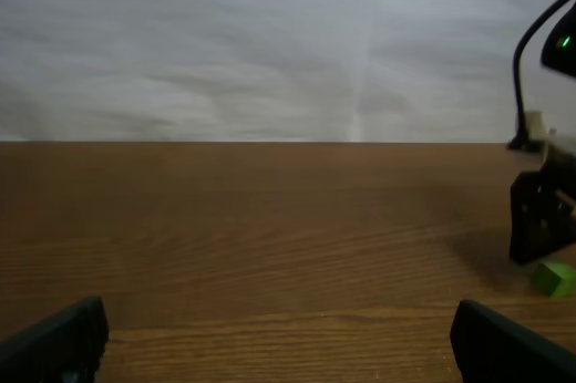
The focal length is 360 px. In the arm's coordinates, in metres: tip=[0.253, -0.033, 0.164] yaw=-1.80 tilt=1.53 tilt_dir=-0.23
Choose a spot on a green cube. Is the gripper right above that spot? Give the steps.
Green cube: pixel (555, 279)
Spot straight below the gripper: below the picture
Error right in the picture ≈ 0.282 m
Error up in the picture ≈ 0.203 m
Picture right, in the arm's axes = (cos(yaw), sin(yaw)) = (cos(-1.80), sin(-1.80)) = (-0.227, -0.974)
Picture up, in the arm's axes = (-sin(yaw), cos(yaw)) = (0.974, -0.227)
Move = error right · picture right + error up · picture up = 0.282 · (-0.227, -0.974) + 0.203 · (0.974, -0.227) = (0.134, -0.321) m
New position = tip + move = (0.253, -0.033) + (0.134, -0.321) = (0.387, -0.354) m
Distance to move = √(0.134² + (-0.321)²) = 0.348 m
Lined up (within 0.02 m)? 0.348 ≥ 0.02, so no
